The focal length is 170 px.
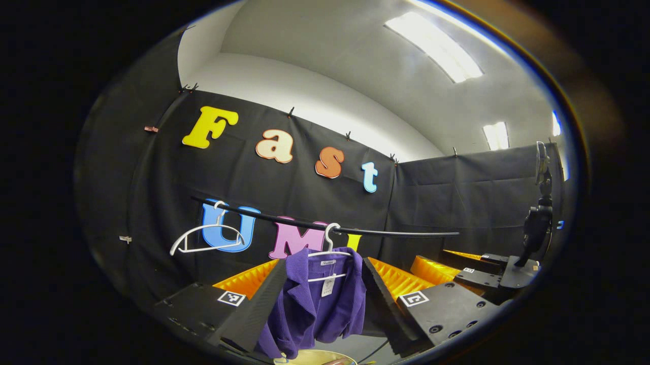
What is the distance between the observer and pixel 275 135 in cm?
95.6

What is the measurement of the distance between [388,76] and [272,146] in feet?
5.817

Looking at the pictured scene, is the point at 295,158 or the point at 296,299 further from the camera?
the point at 295,158

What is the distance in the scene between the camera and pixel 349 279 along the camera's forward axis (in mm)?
407

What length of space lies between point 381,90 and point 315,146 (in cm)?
157.4

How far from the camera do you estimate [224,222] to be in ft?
2.352

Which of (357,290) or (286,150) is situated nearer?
(357,290)

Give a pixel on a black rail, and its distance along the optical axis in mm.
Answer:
[322,227], 412 mm

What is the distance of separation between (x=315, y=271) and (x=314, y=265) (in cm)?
2.4

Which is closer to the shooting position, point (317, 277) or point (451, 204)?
point (317, 277)

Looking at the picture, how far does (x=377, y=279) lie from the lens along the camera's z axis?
3.96 inches

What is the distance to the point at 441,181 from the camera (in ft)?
2.938

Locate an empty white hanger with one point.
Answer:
(205, 238)

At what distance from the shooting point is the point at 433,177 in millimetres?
928

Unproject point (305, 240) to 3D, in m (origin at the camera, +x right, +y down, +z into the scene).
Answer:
(-0.110, 0.377, 0.896)

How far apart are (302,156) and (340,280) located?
2.686 ft

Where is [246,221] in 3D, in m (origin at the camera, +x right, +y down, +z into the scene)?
(-0.416, 0.231, 0.772)

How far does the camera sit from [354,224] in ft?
3.249

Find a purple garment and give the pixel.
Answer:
[317, 304]

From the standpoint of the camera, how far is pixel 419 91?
4.986ft
